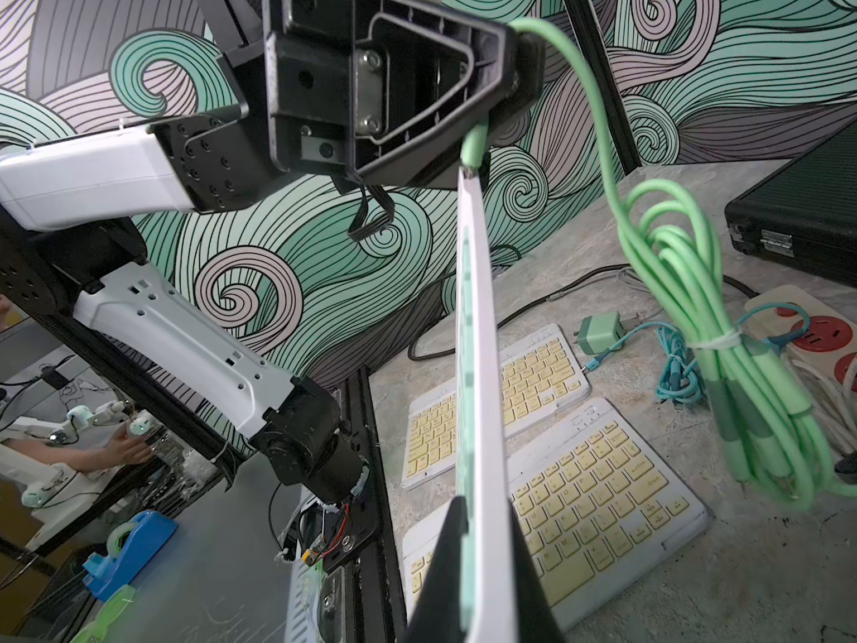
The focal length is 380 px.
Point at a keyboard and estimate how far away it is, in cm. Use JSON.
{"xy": [608, 511], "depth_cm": 29.9}
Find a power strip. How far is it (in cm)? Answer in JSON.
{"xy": [835, 339], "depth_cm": 28.2}
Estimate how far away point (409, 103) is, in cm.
14.8
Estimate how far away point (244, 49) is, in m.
0.215
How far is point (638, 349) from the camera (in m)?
0.417
